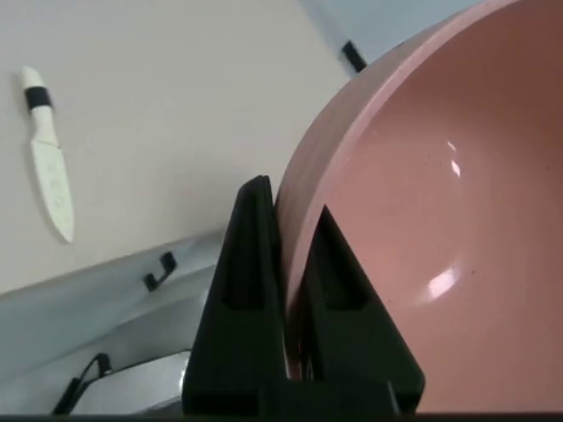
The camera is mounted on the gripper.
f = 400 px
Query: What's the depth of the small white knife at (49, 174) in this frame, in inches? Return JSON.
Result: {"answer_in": 14.4}
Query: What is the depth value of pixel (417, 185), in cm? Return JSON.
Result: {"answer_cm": 16.1}
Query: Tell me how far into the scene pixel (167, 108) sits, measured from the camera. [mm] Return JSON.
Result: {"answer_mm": 504}
